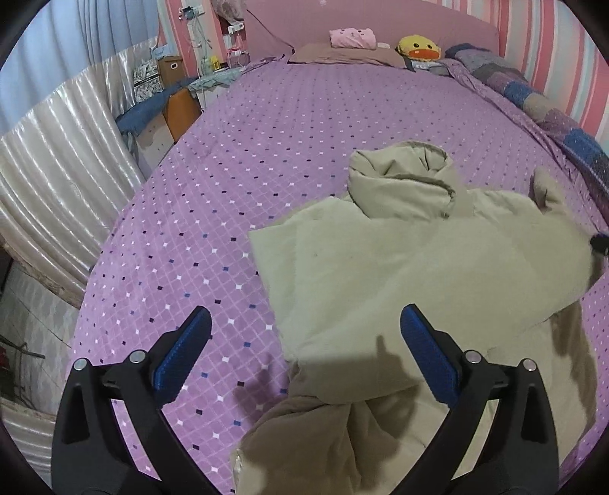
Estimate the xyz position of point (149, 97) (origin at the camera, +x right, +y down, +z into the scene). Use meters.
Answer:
(-1.137, -1.117, 1.170)

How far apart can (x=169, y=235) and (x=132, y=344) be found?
0.638 ft

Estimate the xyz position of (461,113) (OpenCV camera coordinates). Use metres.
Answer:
(0.584, -0.505, 0.620)

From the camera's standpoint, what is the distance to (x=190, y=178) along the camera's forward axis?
45.7cm

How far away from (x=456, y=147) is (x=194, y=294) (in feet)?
2.22

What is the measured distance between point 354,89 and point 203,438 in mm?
1024

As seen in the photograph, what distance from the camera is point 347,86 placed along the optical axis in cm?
74.6

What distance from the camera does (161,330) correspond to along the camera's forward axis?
0.878 feet

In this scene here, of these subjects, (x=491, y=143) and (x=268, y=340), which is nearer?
(x=268, y=340)

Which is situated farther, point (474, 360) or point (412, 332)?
point (412, 332)

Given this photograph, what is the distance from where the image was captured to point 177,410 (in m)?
0.21

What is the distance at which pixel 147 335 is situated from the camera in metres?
0.26

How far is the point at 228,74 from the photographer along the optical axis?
4.013ft

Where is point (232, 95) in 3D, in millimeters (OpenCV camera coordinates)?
(-297, -636, 791)

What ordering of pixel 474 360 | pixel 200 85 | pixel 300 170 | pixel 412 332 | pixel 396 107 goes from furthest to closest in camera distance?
pixel 200 85, pixel 396 107, pixel 300 170, pixel 412 332, pixel 474 360

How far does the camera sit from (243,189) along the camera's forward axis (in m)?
0.42

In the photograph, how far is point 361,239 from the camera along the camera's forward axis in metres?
0.29

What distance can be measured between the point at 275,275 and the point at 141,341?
222 millimetres

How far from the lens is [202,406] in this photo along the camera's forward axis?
8.54 inches

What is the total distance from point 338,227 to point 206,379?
0.26 metres

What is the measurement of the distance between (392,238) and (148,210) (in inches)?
18.02

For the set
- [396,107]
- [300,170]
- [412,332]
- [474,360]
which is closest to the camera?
[474,360]

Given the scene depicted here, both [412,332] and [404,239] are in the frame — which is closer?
[412,332]
